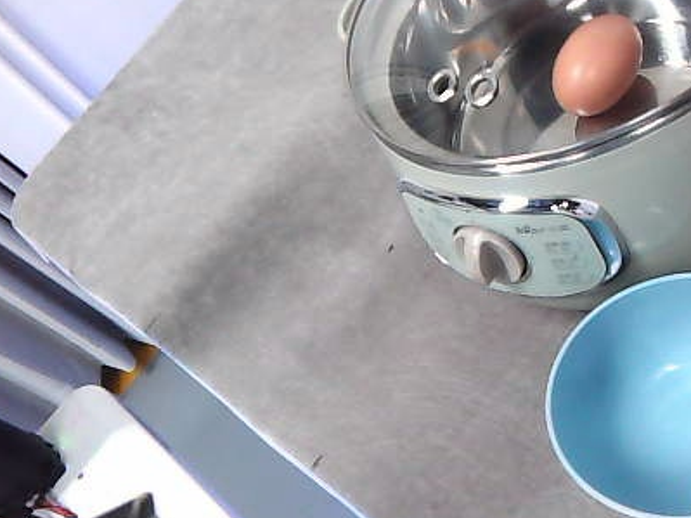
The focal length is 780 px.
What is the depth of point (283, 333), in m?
0.54
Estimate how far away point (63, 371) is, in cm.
167.7
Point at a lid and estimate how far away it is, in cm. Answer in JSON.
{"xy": [456, 40], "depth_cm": 44.8}
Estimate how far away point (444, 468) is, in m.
0.44
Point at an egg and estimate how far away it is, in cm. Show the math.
Pixel: (594, 66)
Edge pixels: (563, 47), (632, 82)
Apparent size = √((632 - 563)² + (82 - 47)²) = 77 px
True size ≈ 4.2 cm
Depth = focal length · true size / apparent size = 780 · 4.2 / 77 = 42.5 cm
